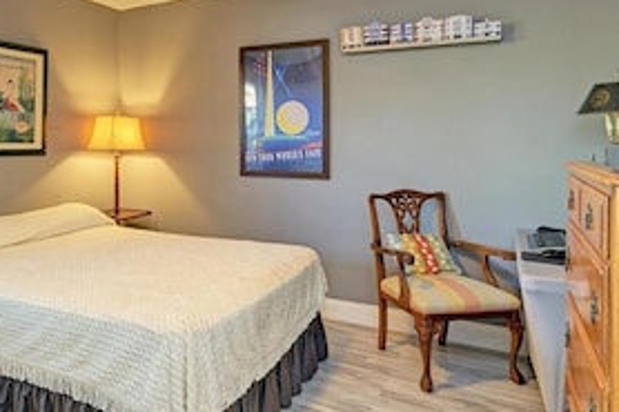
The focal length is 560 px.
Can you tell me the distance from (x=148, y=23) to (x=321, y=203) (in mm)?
2127

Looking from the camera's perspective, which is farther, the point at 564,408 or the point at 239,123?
the point at 239,123

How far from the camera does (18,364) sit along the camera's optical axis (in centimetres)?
225

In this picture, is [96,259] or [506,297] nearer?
[96,259]

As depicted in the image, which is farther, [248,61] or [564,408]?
[248,61]

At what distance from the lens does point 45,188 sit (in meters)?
3.97

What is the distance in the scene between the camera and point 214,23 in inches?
170

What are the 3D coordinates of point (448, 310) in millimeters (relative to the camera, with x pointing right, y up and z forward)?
(665, -513, 3280)

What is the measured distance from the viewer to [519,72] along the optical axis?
12.2ft

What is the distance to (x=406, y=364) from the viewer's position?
365cm

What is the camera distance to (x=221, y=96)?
14.3ft

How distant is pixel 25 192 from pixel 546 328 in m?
3.25

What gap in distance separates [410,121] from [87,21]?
2655mm

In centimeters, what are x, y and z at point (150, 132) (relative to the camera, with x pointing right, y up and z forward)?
(-140, 64, 465)

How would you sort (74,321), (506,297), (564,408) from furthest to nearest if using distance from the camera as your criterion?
(506,297) > (564,408) > (74,321)

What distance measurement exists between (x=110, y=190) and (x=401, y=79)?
260cm

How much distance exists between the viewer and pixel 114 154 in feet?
15.3

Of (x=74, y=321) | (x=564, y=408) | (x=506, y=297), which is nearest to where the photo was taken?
(x=74, y=321)

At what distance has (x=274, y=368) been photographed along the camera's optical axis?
286 centimetres

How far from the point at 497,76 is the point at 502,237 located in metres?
1.00

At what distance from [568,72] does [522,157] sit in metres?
0.56

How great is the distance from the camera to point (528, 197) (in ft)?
12.5

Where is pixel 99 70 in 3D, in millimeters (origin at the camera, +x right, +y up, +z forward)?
(-1810, 1162, 4432)
